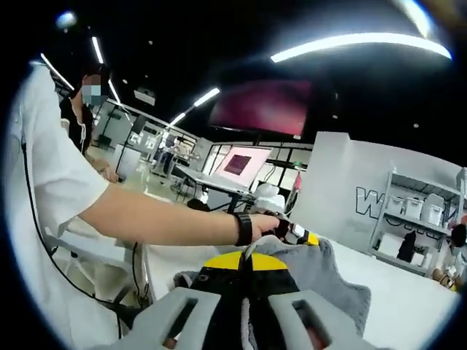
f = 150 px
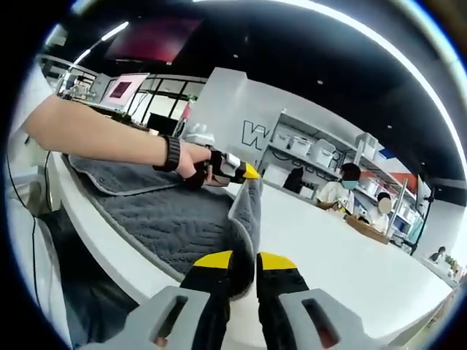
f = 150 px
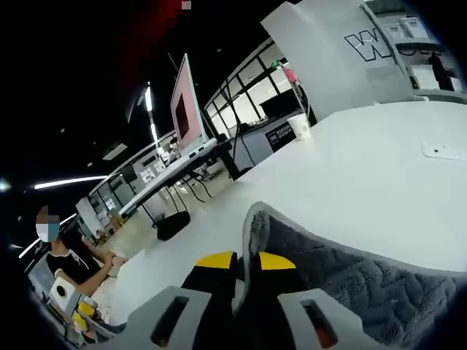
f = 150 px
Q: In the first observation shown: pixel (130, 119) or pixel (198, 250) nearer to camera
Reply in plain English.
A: It looks like pixel (198, 250) is nearer.
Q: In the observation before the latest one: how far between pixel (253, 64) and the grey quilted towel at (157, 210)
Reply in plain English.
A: It's about 3.10 m.
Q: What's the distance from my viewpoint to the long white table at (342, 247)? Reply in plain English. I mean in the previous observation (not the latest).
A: I'd say 0.33 m.
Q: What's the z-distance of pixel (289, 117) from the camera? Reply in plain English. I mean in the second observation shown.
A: About 2.26 m.
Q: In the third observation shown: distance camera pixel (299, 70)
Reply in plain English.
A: Estimated at 1.81 m.
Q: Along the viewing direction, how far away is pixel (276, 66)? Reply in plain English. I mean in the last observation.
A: Maybe 2.66 m.
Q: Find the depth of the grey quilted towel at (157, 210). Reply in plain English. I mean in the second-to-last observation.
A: Approximately 0.18 m.
